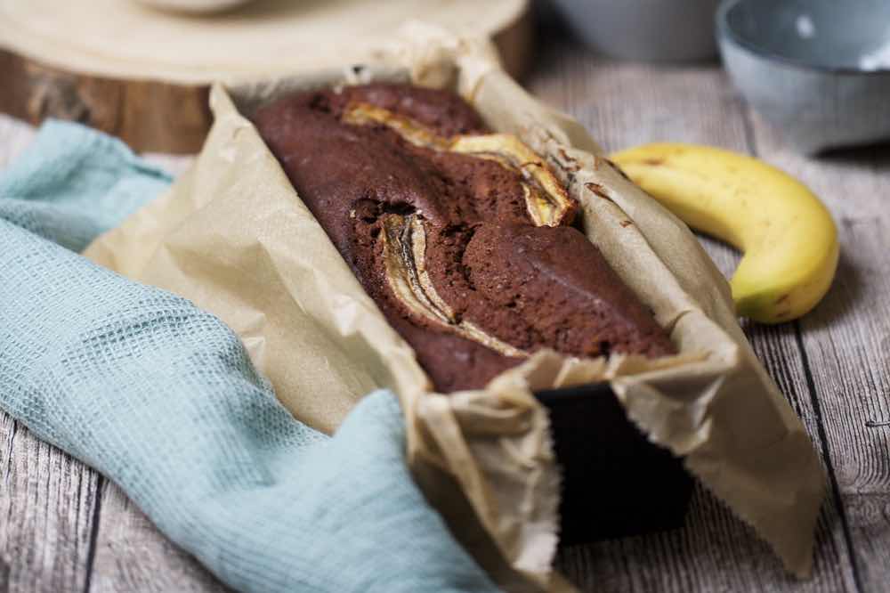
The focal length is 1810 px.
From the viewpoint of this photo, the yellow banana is 87.4 centimeters away.
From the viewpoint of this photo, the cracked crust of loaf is 76.7 centimeters away.
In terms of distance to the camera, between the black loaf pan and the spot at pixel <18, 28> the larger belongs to the spot at pixel <18, 28>.
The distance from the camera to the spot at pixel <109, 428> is 71.9 centimeters.
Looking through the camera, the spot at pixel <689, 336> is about 69.6 centimeters away.
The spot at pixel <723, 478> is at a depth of 67.9 centimeters.
